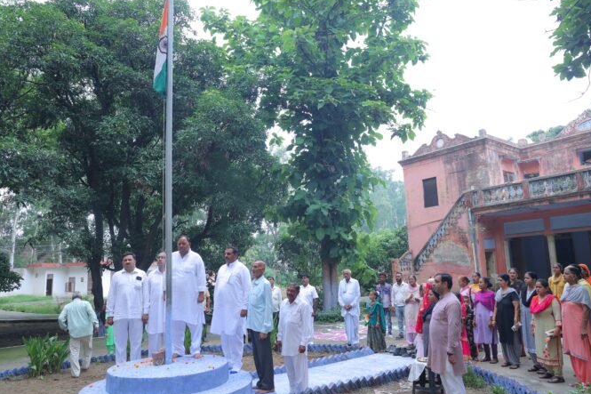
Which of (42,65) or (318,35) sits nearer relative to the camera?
(42,65)

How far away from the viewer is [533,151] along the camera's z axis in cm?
2192

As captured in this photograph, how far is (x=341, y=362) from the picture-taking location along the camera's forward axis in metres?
8.10

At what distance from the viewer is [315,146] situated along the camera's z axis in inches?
597

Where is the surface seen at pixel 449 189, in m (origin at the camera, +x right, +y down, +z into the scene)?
(7.98, -0.37, 22.96)

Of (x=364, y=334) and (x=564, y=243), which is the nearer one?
(x=364, y=334)

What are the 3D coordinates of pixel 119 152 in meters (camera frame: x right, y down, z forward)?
(-5.05, -1.28, 12.66)

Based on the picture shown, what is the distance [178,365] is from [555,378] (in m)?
5.53

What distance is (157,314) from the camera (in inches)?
265

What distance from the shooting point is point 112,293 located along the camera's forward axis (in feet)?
22.2

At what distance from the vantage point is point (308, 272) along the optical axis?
20.8m

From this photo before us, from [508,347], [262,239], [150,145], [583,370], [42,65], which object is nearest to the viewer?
[583,370]

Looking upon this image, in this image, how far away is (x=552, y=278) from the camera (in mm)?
7701

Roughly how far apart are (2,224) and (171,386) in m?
42.1

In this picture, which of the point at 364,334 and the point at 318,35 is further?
the point at 318,35

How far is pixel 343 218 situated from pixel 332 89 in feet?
14.2

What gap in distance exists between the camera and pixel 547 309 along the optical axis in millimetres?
6851

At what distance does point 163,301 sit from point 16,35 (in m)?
8.46

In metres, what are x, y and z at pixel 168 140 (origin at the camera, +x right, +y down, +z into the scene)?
(-1.77, -0.79, 6.14)

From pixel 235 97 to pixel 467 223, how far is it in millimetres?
10563

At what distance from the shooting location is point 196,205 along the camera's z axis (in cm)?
1688

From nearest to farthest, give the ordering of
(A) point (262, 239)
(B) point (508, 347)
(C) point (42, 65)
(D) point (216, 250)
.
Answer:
1. (B) point (508, 347)
2. (C) point (42, 65)
3. (D) point (216, 250)
4. (A) point (262, 239)

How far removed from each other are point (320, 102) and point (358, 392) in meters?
9.36
